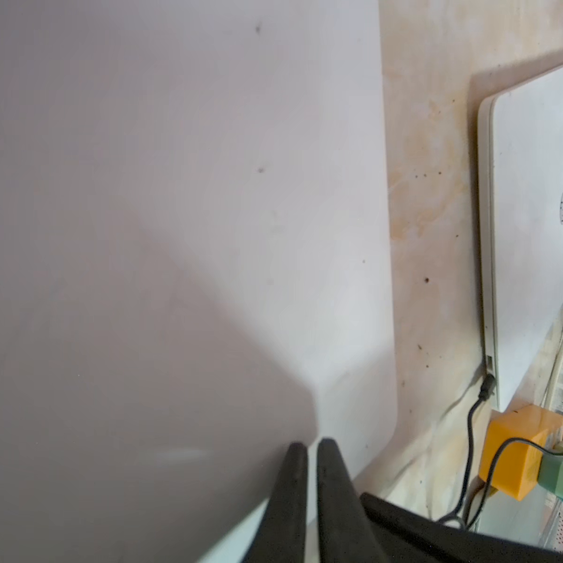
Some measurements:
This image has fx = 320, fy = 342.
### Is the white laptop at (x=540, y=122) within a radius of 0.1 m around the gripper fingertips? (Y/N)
N

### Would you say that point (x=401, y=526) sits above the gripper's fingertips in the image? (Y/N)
N

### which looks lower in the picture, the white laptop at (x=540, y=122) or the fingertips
the fingertips

